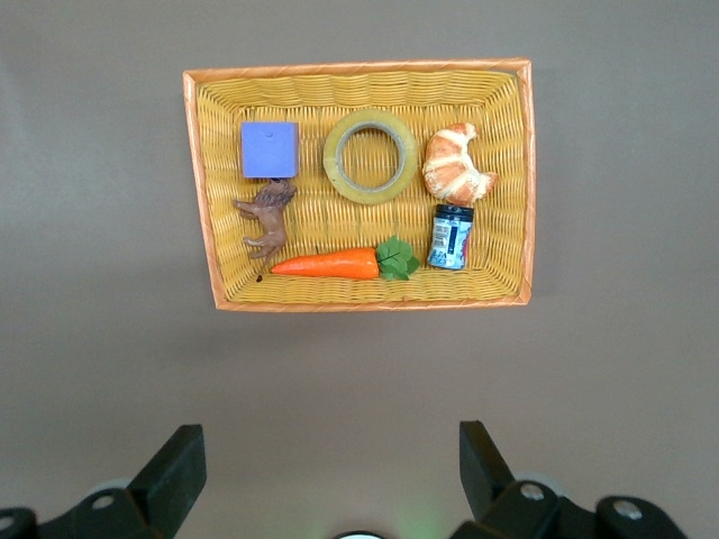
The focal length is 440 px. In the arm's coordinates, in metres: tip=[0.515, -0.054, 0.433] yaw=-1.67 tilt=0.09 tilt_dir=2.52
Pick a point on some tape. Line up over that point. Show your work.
Tape: at (369, 157)
Going straight down, the gripper lands at: (364, 257)
Gap right in the image: about 0.007 m
Gap up in the image: about 0.124 m
Image right, in the arm's axes = (cos(yaw), sin(yaw)) = (cos(-1.67), sin(-1.67)) = (-0.099, -0.995)
Image up, in the arm's axes = (-sin(yaw), cos(yaw)) = (0.995, -0.099)
Move = gap right * image right + gap up * image up = 0.007 * (-0.099, -0.995) + 0.124 * (0.995, -0.099) = (0.123, -0.019) m
New position = tip + move = (0.515, -0.054) + (0.123, -0.019) = (0.638, -0.073) m
Length of the move = sqrt(0.123^2 + (-0.019)^2) = 0.124 m
Lined up before moving (within 0.02 m)? 0.124 >= 0.02, so no
